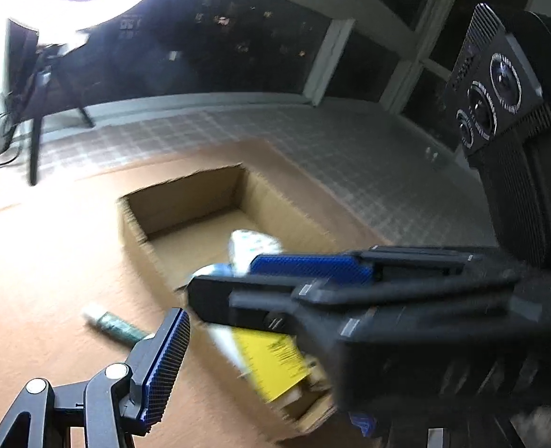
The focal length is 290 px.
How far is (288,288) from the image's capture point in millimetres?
85

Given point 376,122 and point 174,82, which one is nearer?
point 174,82

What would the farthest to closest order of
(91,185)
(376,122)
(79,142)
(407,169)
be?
(376,122), (407,169), (79,142), (91,185)

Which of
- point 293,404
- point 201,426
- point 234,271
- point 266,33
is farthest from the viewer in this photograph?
point 266,33

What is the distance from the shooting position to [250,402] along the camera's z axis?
0.181 meters

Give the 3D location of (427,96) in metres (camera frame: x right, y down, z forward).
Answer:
(0.823, -0.691, 1.305)

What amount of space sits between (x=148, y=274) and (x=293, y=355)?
0.147m

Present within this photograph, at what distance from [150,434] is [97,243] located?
20.4 centimetres

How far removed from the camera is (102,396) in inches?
2.29

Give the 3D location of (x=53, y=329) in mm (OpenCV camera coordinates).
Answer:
(-196, 92, 189)

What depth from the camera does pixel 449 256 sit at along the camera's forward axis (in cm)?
10.8

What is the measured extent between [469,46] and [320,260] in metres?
0.115

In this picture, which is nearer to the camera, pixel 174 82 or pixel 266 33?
pixel 174 82

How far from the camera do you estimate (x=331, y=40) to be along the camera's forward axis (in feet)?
2.579

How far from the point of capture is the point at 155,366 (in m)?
0.077

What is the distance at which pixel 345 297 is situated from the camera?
6.7cm

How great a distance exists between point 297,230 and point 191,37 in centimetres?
49.2

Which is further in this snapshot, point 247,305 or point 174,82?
point 174,82

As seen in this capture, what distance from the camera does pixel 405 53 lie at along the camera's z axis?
44.87 inches

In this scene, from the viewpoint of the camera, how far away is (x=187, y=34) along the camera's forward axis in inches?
19.81

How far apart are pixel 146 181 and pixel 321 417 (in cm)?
35.3

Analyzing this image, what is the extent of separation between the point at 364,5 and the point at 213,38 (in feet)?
1.864

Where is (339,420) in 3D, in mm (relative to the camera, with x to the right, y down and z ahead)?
(63, 181, 221)
